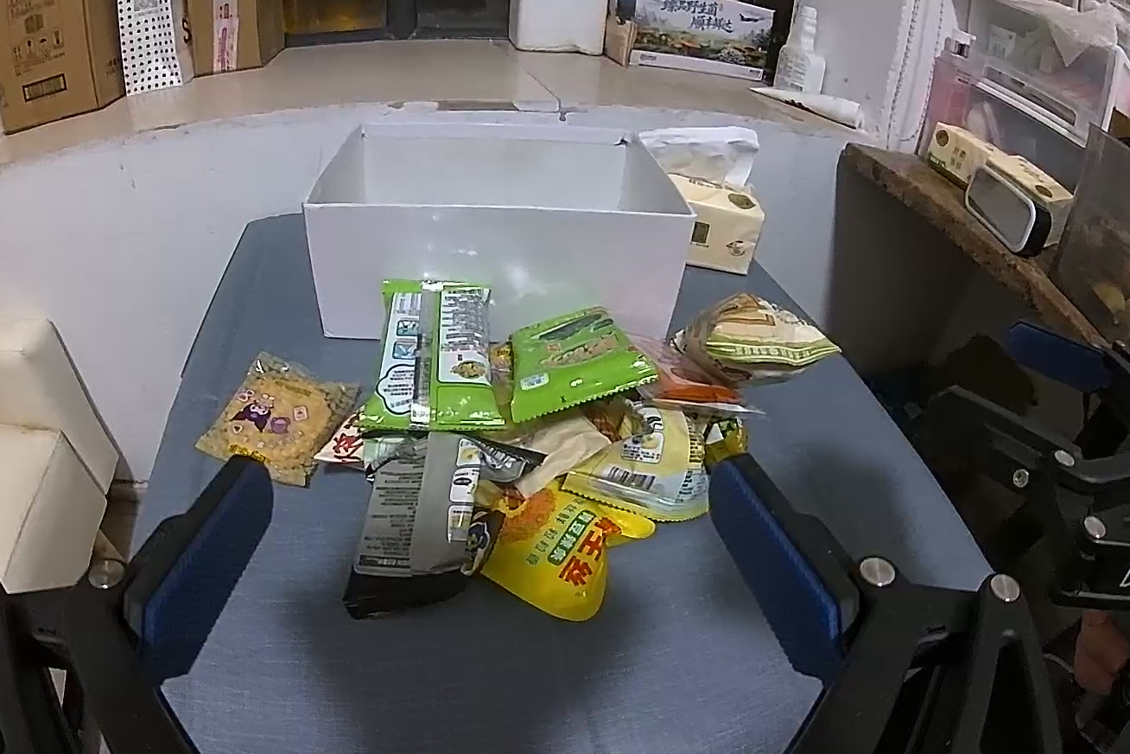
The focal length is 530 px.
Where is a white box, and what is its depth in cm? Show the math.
Location: (569, 218)
Opposite edges: (306, 229), (691, 233)
Size in pixels = sqrt((691 - 306)^2 + (233 - 229)^2) = 385 px
Actual size: about 28.0 cm
Depth = focal length * actual size / size in pixels = 530 * 28.0 / 385 = 38.5 cm
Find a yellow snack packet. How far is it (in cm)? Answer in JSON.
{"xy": [555, 538], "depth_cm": 26.4}
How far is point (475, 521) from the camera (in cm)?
23.4
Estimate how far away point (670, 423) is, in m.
0.275
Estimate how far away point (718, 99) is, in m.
0.696
